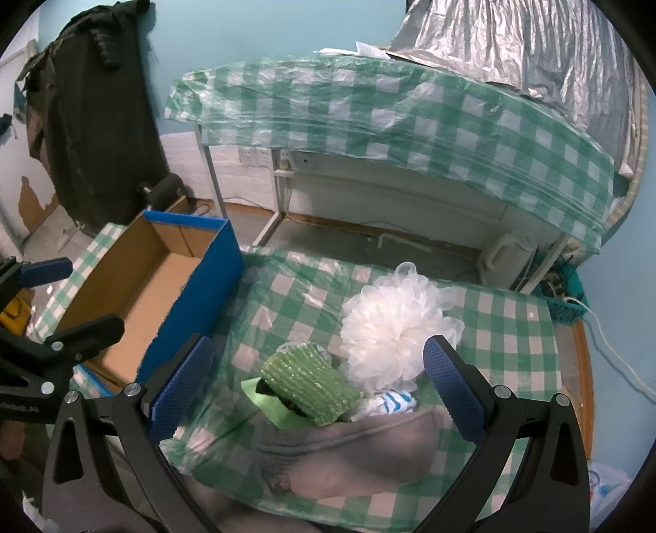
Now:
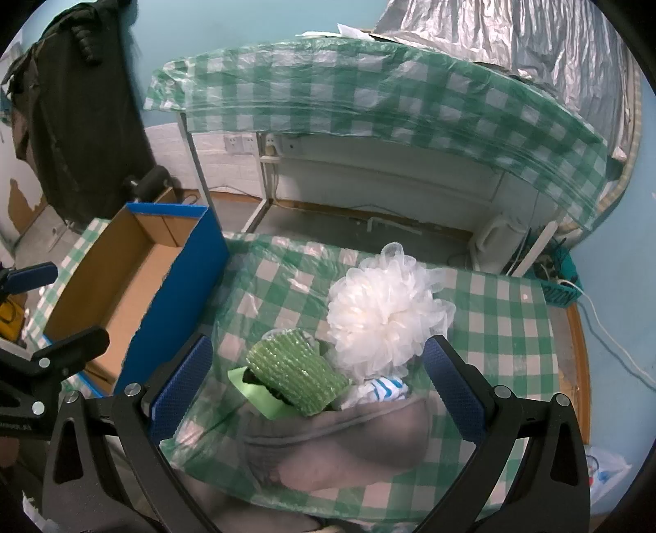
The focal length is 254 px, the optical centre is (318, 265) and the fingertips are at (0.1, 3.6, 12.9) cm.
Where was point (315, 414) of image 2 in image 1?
[328, 425]
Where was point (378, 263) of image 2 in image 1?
[391, 281]
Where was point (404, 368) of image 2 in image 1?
[413, 383]
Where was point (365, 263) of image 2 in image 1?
[379, 281]
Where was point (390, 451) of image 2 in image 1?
[397, 462]
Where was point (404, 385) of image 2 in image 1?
[412, 399]
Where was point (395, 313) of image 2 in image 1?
[406, 330]
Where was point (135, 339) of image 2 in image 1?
[152, 346]
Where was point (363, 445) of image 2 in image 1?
[371, 456]
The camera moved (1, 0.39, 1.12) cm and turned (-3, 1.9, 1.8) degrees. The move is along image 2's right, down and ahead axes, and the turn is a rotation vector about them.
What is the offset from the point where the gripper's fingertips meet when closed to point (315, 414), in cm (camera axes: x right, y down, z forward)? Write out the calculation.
Match in image 1: (328, 425)
Lens distortion: too large to triangulate
Depth by eye ≈ 22.1 cm
Right of the camera ≈ -0.2 cm
Down from the camera ≈ 14.8 cm
Offset = (right, down, depth) - fingertips = (-0.2, 14.8, 22.1) - (0.1, 3.6, 12.9) = (-0.3, 11.2, 9.2) cm
Would closing now pinch that exact spot? no
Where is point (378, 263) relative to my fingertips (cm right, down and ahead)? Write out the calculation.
Match in image 1: (391, 281)
Lens distortion: small
Corrected for the turn = (391, 281) rotated by (3, -1.9, -1.8) degrees = (382, 265)
Shift in x = 382 - 378 = 4 px, too small to triangulate
Depth by eye ≈ 31.2 cm
Right of the camera ≈ 7.6 cm
Down from the camera ≈ -0.4 cm
Offset = (right, down, depth) - fingertips = (7.6, -0.4, 31.2) - (0.1, 3.6, 12.9) = (7.5, -4.0, 18.3) cm
Would closing now pinch that exact spot? no
